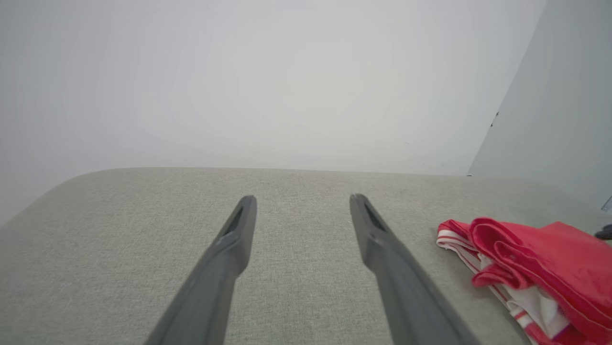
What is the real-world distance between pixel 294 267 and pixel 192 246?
0.12 meters

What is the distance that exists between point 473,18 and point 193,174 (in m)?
0.74

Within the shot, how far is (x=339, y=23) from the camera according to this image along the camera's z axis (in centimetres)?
49.8

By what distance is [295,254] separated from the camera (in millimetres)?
264

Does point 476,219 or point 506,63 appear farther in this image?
point 506,63

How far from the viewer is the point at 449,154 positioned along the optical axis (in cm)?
75.9

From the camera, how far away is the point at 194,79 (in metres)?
0.51

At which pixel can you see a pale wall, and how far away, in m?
(286,96), 0.570 m

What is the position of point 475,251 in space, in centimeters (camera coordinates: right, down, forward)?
(21.0, 10.6, 28.0)

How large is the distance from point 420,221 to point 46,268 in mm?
449

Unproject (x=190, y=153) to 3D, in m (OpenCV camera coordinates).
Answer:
(-0.287, -0.029, 0.593)

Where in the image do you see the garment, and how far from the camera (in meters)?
[535, 263], 0.203 meters

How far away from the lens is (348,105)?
0.61m

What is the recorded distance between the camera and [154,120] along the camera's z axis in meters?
0.54

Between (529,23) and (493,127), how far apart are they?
11.79 inches

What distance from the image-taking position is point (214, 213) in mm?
318

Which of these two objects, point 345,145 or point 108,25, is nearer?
point 108,25

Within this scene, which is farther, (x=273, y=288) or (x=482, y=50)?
(x=482, y=50)

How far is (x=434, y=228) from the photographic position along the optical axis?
0.32m
